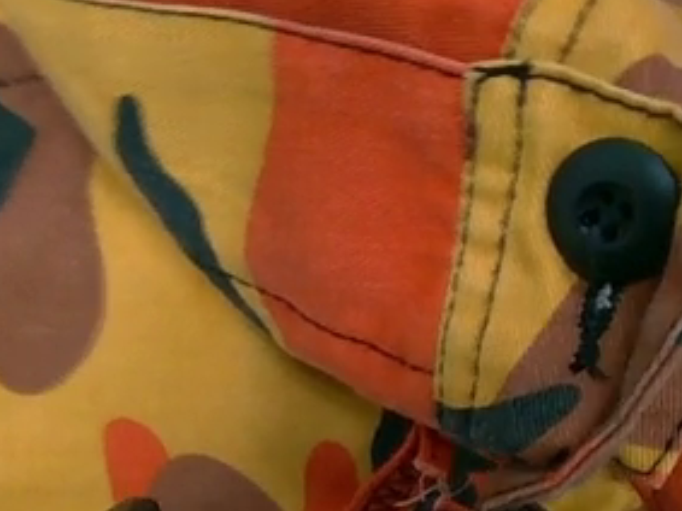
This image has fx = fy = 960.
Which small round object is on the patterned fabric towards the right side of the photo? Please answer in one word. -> Button
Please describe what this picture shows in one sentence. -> The picture is a close-up of camouflage-patterned fabric in yellow, orange, brown and dark green, with stitched seams and a dark round button at the right.
Measure the width of the black button at pixel (613, 206) from the image. In inches, please. Digits only. -> 0.6
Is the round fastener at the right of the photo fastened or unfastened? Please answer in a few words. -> It appears fastened through a buttonhole.
